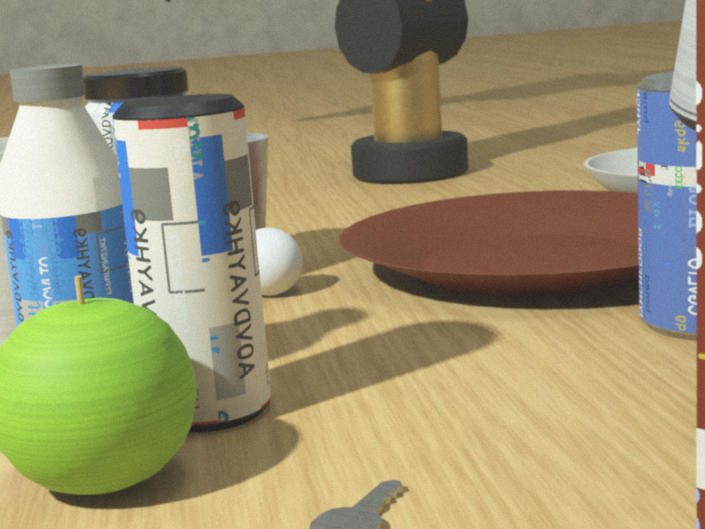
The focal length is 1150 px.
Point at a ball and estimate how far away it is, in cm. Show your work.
Position in the image: (277, 261)
Edges: (277, 229), (283, 291)
Apparent size = √((283 − 277)² + (291 − 229)²) = 62 px
Actual size ≈ 3.6 cm
Distance from the camera = focal length × actual size / apparent size = 1150 × 3.6 / 62 = 66.8 cm
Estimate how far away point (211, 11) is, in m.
3.533
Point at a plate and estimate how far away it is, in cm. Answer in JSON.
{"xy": [508, 242], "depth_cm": 75.5}
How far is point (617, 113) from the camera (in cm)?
142.7
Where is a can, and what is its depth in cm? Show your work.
Position in the image: (197, 243)
Edges: (176, 95), (207, 431)
Apparent size = √((207 − 176)² + (431 − 95)²) = 337 px
Actual size ≈ 13.7 cm
Distance from the camera = focal length × actual size / apparent size = 1150 × 13.7 / 337 = 46.8 cm
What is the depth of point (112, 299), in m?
0.424
